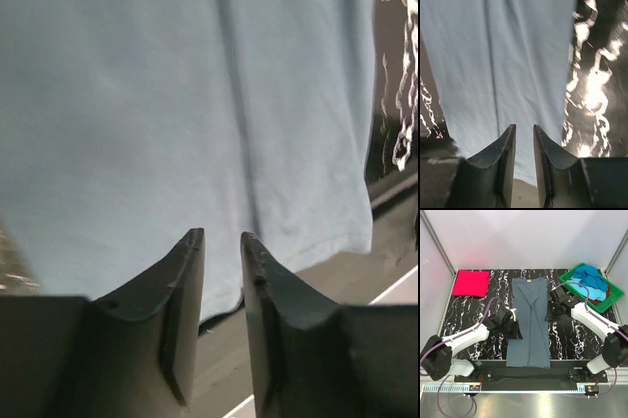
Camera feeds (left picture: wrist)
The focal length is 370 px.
Input: In a straight line, how far is the cloth at (159,104) from the fingertips?
a: 8.1 cm
b: 15.4 cm
Output: a
